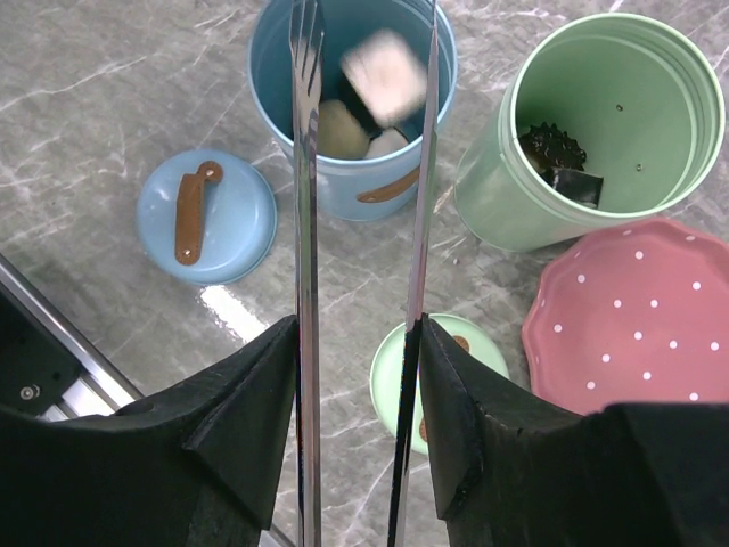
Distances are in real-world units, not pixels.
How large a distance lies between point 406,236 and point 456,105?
0.391ft

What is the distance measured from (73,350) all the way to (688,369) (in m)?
0.49

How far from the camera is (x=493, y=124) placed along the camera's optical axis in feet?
0.80

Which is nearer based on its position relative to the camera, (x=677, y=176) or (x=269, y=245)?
(x=677, y=176)

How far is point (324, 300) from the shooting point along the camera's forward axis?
367mm

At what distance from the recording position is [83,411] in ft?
1.17

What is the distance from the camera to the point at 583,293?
357 millimetres

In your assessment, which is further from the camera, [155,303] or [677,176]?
[155,303]

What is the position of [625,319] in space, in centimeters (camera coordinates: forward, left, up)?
(35.6, -20.2, -3.9)

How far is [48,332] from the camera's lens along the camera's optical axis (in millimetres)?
357

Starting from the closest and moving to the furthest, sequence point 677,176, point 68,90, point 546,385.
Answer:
point 677,176, point 546,385, point 68,90

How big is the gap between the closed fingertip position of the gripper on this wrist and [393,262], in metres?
0.22

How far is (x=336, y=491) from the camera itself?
1.172 ft

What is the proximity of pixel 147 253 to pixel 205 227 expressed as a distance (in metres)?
0.07

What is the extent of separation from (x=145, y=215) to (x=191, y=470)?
326mm

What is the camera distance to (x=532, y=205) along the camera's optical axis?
0.777ft

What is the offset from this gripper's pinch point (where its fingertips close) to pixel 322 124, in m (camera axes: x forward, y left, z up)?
(0.174, 0.031, 0.124)

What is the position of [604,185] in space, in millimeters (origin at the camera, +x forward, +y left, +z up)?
(325, -169, 62)

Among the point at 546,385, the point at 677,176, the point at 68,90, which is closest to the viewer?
the point at 677,176

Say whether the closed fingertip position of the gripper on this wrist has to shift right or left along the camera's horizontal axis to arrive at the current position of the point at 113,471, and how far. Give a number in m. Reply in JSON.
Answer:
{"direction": "left", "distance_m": 0.024}

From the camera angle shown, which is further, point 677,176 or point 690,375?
point 690,375

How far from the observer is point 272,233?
364mm

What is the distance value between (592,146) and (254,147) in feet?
0.88

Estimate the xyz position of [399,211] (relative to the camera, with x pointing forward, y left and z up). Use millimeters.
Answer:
(371, -21, 49)

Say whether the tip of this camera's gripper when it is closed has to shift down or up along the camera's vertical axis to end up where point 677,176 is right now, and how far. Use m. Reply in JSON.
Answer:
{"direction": "up", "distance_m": 0.069}

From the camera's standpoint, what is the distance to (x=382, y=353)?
0.35m

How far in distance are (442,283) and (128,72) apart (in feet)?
1.05
